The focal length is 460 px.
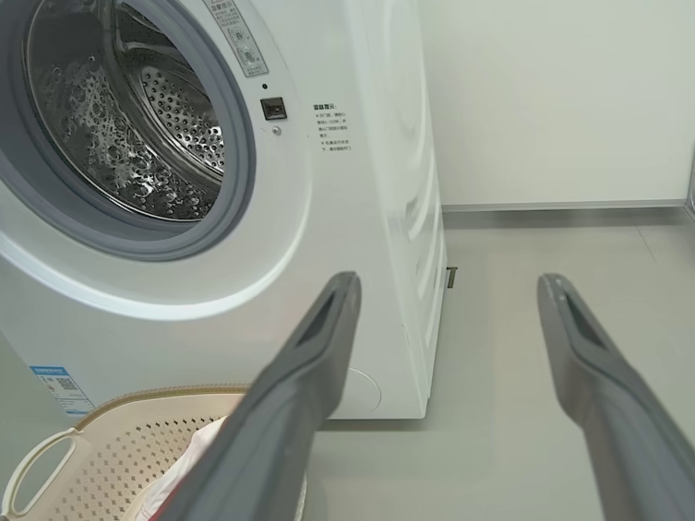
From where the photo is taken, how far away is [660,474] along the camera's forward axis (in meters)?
0.06

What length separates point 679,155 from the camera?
33.08 inches

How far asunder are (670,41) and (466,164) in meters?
0.46

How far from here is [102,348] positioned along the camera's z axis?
2.204ft

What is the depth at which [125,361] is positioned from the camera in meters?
0.68

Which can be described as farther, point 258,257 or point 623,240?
point 623,240

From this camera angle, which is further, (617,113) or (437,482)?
(617,113)

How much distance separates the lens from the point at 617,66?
0.79m

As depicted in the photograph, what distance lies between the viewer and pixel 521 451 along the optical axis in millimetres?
576

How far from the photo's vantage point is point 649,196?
91.1 cm

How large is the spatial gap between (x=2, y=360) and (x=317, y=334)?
1.16 m

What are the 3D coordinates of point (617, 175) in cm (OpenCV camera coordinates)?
(58.7, -18.5, 90.7)

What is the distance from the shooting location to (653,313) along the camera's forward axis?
0.73 metres

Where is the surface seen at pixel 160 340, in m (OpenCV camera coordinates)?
(-0.236, 0.103, 0.637)

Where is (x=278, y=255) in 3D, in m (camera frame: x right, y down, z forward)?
(-0.076, -0.005, 0.536)

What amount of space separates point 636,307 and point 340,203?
61.9 cm

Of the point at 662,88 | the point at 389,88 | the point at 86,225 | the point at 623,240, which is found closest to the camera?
the point at 389,88

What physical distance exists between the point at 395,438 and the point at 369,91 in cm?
46.5

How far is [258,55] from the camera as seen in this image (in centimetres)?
41.9

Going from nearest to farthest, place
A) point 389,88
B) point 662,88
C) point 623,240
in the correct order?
point 389,88
point 662,88
point 623,240

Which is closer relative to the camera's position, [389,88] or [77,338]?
[389,88]

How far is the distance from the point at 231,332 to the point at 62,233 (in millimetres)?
230

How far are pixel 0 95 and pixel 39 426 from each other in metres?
0.55
